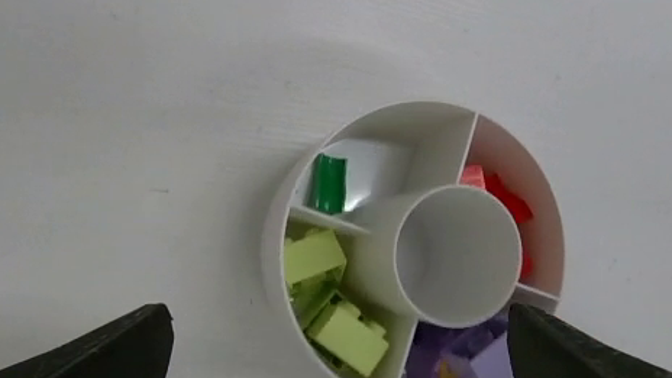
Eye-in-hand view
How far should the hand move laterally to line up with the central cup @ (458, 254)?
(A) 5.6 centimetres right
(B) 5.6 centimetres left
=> A
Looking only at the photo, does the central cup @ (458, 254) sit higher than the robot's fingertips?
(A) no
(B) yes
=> B
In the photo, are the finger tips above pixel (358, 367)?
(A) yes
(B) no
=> A
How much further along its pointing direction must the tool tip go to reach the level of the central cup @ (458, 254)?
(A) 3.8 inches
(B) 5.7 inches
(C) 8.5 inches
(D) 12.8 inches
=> A
